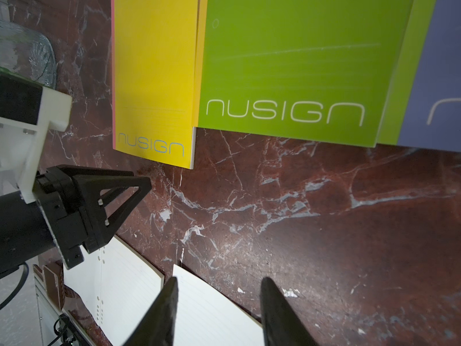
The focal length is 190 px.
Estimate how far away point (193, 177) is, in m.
0.213
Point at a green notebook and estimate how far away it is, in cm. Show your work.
Position in the image: (300, 60)
Opposite edges: (203, 58), (392, 73)
Size in pixels = sqrt((392 - 203)^2 + (73 - 58)^2) = 190 px
Real size: about 13.8 cm
Depth = focal length * real size / size in pixels = 190 * 13.8 / 190 = 13.8 cm
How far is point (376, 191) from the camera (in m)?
0.129
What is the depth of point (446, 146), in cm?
10.3
